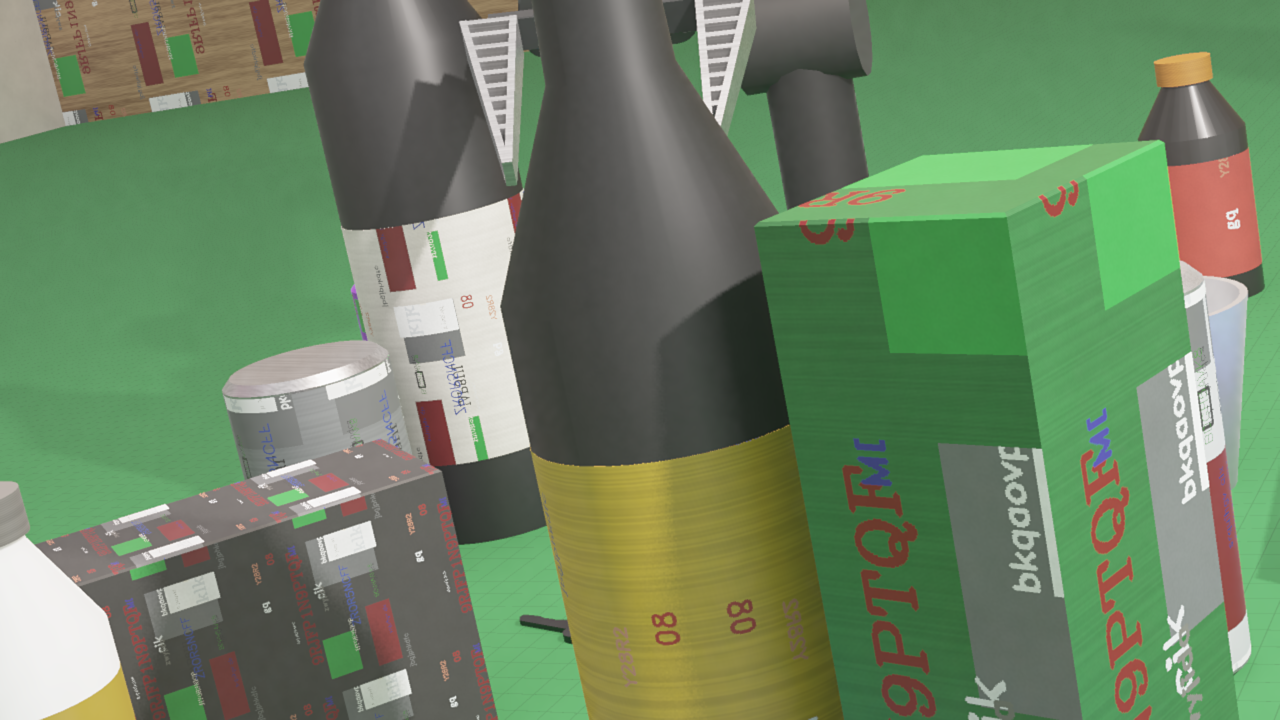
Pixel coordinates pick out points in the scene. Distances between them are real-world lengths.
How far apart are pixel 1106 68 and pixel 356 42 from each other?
55.84 inches

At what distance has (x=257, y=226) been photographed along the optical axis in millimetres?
2203

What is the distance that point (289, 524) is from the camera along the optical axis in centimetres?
64.0

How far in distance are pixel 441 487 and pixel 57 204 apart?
2.438 metres

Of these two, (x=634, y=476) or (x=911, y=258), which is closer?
(x=911, y=258)

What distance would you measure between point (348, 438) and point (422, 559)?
159 mm

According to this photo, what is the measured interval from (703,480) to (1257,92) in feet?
4.706

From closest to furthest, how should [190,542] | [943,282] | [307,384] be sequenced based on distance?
[943,282]
[190,542]
[307,384]

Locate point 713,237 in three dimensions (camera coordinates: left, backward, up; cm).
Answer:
(-1.7, -43.8, 2.8)

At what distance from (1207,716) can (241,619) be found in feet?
1.096

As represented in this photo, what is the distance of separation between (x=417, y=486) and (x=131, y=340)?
1.032m

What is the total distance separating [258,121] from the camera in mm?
3807

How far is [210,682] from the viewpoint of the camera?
63.5 cm

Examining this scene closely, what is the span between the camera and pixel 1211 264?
1.049m

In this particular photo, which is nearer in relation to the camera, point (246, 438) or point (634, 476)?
point (634, 476)

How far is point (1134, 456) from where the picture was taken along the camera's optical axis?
0.403 meters

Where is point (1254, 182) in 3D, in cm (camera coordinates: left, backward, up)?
(-43.8, -135.4, 12.6)

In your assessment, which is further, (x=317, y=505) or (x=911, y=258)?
(x=317, y=505)

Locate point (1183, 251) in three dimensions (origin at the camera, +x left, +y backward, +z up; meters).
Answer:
(-0.301, -1.054, 0.060)

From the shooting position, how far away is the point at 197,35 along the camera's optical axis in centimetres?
470.6

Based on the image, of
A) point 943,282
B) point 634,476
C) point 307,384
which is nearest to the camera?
point 943,282

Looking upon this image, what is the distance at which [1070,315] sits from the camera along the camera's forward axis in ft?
1.255

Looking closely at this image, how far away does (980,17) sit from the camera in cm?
296.7
